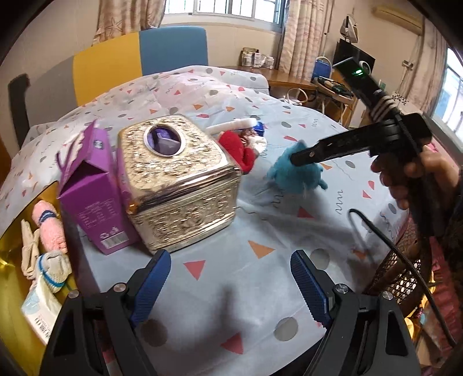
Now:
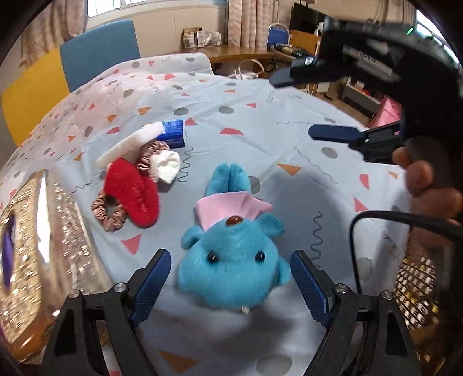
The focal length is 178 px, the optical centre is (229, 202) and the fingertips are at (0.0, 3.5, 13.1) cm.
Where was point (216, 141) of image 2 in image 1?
[281, 141]
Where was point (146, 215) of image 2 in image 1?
[245, 167]
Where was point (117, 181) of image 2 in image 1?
[230, 142]
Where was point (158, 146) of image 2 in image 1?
[253, 132]
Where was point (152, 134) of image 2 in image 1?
[254, 123]
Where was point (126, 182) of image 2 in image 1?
[236, 144]
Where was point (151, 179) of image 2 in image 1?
[249, 148]
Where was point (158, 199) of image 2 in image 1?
[253, 160]
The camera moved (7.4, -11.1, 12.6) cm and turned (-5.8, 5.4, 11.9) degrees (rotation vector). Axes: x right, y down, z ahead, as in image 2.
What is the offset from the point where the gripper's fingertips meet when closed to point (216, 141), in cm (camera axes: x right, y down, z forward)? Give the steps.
Match in image 1: (281, 141)
Lens distortion: too large to triangulate
Estimated depth ≈ 27.2 cm
Right of the camera ≈ -2.1 cm
Down from the camera ≈ -9.7 cm
From the fingertips = (right, down, depth) − fingertips = (-2.1, -9.7, 27.2) − (0.0, 3.5, 13.1) = (-2.1, -13.2, 14.1) cm
Would the fingertips close on that exact spot? no
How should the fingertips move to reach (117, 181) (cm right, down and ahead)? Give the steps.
Match in image 1: (230, 142)
Lens distortion: too large to triangulate
Estimated depth ≈ 17.2 cm
Right of the camera ≈ -12.8 cm
Down from the camera ≈ -2.4 cm
From the fingertips = (right, down, depth) − fingertips = (-12.8, -2.4, 17.2) − (0.0, 3.5, 13.1) = (-12.8, -5.9, 4.1) cm
Would the fingertips close on that exact spot? no
